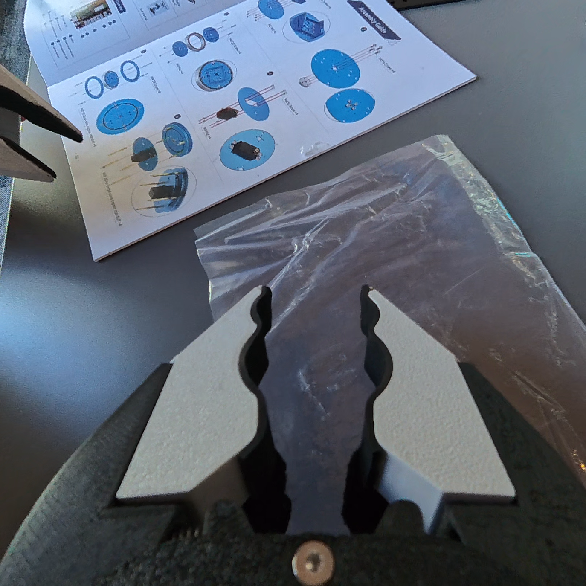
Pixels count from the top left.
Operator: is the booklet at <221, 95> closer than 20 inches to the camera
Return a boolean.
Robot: True
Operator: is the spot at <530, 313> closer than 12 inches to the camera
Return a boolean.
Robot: True
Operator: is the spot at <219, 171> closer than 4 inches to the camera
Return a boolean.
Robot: False
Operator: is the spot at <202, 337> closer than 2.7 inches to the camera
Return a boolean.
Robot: False
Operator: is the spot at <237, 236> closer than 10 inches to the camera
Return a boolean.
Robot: True
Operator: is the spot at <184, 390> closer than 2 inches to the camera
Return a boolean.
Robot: False
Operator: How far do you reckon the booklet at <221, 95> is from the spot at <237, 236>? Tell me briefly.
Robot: As the crow flies, the booklet at <221, 95> to the spot at <237, 236> is 6 inches.
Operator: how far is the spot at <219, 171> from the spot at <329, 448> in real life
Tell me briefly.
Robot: The spot at <219, 171> lies at a distance from the spot at <329, 448> of about 8 inches.
